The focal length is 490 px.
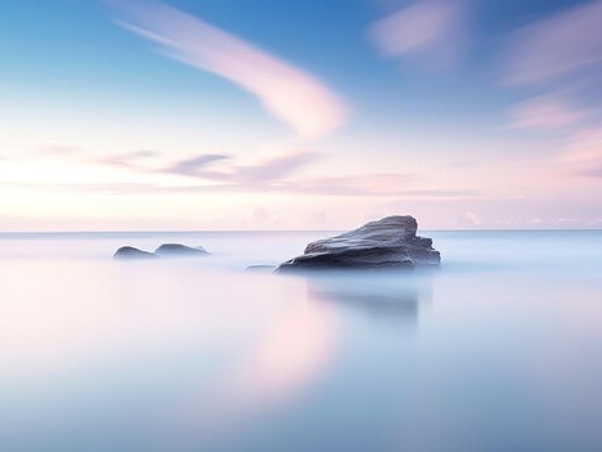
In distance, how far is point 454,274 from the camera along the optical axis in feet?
103

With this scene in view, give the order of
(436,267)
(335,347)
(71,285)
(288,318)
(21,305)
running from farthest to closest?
1. (436,267)
2. (71,285)
3. (21,305)
4. (288,318)
5. (335,347)

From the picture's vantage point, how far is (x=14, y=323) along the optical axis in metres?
16.0

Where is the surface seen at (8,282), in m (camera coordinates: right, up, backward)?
(-17.48, -3.39, -28.82)

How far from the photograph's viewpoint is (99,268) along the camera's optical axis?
37.5 m

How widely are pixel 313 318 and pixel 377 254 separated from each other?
13.2m

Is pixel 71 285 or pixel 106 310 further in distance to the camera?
pixel 71 285

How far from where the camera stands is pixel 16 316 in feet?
57.5

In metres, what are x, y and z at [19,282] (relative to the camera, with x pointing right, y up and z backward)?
(-16.79, -3.39, -28.84)

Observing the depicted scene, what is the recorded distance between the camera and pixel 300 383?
9.59 metres

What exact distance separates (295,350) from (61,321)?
9.01 meters

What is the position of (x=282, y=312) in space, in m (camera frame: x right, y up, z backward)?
(-0.67, -3.13, -17.85)

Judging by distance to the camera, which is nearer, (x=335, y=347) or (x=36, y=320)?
(x=335, y=347)

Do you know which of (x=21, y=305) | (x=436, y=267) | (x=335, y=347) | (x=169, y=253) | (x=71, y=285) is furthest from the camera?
(x=169, y=253)

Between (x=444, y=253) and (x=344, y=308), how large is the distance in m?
46.1

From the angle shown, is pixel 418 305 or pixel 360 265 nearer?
pixel 418 305

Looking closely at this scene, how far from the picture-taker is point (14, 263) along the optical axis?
45.2m

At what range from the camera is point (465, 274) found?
31839mm

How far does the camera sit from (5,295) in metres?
23.1

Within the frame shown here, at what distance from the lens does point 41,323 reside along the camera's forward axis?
1602 cm

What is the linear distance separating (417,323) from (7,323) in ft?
44.3

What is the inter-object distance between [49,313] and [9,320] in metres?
1.52

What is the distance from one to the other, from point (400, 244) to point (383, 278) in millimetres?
3257
